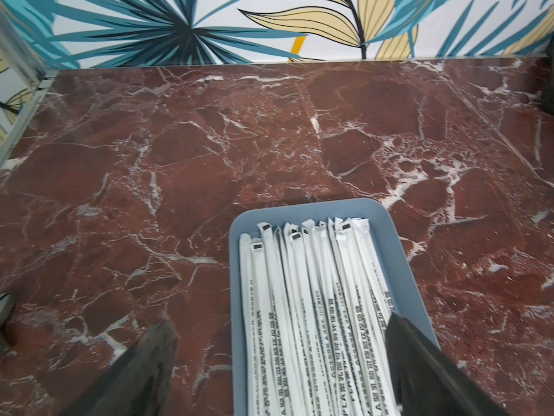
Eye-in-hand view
Quick one: is the shallow grey-blue plastic tray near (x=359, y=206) leftward of the tool tip? Yes or no?
No.

How much reach is still needed along the approach axis to get level with the shallow grey-blue plastic tray, in centimeters?
Approximately 21.0 cm.

